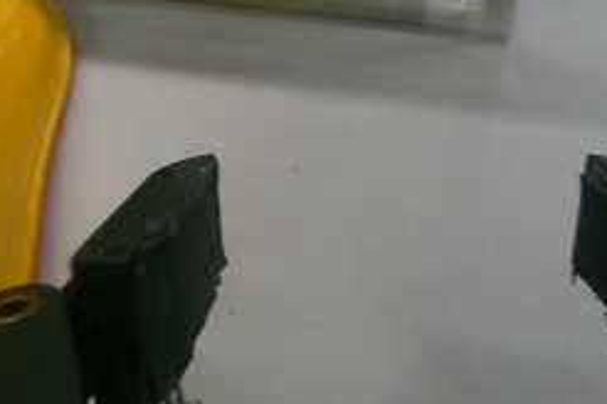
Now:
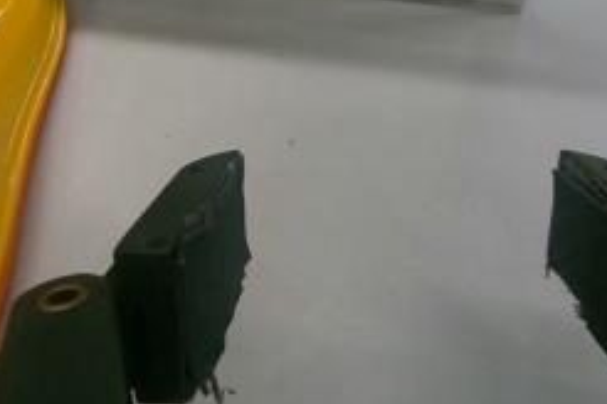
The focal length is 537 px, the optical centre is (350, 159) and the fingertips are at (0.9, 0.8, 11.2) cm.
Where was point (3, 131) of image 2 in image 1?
[19, 161]
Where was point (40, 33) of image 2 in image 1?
[47, 63]
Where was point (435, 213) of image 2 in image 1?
[433, 236]
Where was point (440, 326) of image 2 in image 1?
[441, 345]
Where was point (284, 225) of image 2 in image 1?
[288, 248]
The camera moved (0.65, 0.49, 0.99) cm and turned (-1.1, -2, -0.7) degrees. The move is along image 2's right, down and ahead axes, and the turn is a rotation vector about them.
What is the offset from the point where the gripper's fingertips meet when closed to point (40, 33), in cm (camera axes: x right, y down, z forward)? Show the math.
Same point in image 1: (47, 63)
Lens distortion: small
With the camera's turn undone = (47, 63) rotated by (1.1, 2, 0.7) degrees = (71, 51)
Shift in x = 71 - 40 = 31 px
Pixels from centre = 71 - 350 = -279 px
Depth = (focal length * move right - pixels from centre * move ahead) / shift = (537 * 0.65 - (-279) * 0.99) / 31 = (349.05 - (-276.21)) / 31 = 625.26 / 31 = 20.2 cm
Right of the camera ~ -11.8 cm
Down from the camera ~ -4.8 cm
Offset = (right, down, depth) - fingertips = (-11.8, -4.8, 20.2) - (0.9, 0.8, 11.2) = (-12.7, -5.6, 9.0) cm
Between the fingers? no
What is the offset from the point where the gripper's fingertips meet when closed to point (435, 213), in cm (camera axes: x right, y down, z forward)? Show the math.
Same point in image 1: (433, 236)
Lens distortion: small
With the camera's turn undone = (433, 236) rotated by (1.1, 2, 0.7) degrees = (451, 227)
Shift in x = 451 - 435 = 16 px
Pixels from centre = 451 - 350 = 101 px
Depth = (focal length * move right - pixels from centre * move ahead) / shift = (537 * 0.65 - 101 * 0.99) / 16 = (349.05 - 99.99) / 16 = 249.06 / 16 = 15.6 cm
Right of the camera = (x - centre x) * depth / focal length = (435 - 350) * 15.6 / 537 = 2.5 cm
Down from the camera = (y - centre y) * depth / focal length = (213 - 159) * 15.6 / 537 = 1.6 cm
Offset = (right, down, depth) - fingertips = (2.5, 1.6, 15.6) - (0.9, 0.8, 11.2) = (1.6, 0.8, 4.4) cm
Between the fingers? no
